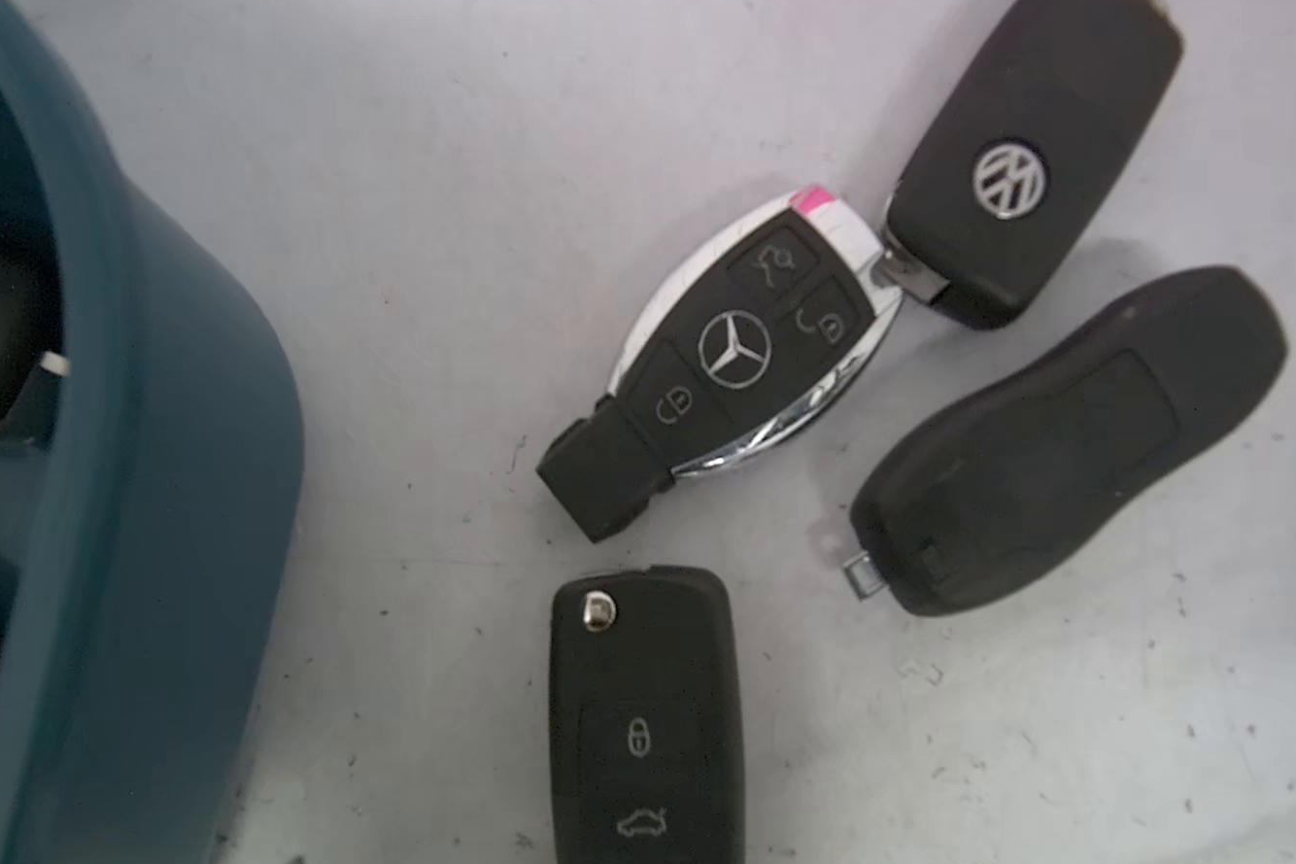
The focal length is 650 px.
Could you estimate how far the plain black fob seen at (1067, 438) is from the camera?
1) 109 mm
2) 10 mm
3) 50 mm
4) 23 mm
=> 1
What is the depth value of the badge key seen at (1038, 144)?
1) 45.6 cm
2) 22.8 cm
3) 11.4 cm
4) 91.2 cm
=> 3
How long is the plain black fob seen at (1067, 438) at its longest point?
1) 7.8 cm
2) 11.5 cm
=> 1
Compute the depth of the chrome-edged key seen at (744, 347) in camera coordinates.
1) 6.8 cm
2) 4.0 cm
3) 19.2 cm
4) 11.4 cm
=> 4
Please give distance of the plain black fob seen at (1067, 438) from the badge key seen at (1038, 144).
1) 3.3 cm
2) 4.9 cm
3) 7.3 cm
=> 2
